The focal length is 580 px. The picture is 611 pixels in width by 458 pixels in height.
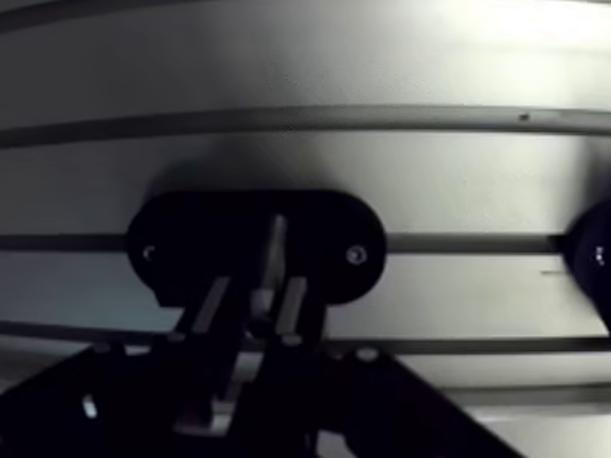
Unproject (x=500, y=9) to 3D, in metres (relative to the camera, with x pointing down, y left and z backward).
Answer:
(-0.075, -0.065, -0.177)

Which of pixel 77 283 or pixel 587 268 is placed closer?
pixel 587 268

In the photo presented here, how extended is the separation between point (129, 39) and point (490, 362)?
0.658 ft

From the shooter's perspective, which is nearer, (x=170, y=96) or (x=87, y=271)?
(x=170, y=96)

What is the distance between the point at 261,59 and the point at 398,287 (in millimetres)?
104

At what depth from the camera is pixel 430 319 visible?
0.233 m

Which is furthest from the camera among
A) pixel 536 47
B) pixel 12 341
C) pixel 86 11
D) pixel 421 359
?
pixel 12 341

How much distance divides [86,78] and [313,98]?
9.0 cm

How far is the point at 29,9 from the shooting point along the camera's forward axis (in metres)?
0.203

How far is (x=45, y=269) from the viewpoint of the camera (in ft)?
0.825

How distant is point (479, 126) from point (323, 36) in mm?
65

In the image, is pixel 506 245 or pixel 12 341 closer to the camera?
pixel 506 245

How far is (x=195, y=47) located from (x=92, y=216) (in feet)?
0.285

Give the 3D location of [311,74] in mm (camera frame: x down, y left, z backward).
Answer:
(-54, -2, -197)

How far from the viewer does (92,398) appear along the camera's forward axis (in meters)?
0.123

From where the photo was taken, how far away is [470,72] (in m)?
0.188

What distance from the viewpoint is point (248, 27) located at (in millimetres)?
193

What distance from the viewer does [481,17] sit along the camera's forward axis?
17.9 cm

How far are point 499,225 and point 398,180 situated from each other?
4.3cm

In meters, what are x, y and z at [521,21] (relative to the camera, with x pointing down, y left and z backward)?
(-0.072, -0.072, -0.177)

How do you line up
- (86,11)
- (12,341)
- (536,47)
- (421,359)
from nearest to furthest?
1. (536,47)
2. (86,11)
3. (421,359)
4. (12,341)

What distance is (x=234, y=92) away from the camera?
7.99 inches

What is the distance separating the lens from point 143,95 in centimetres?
20.8
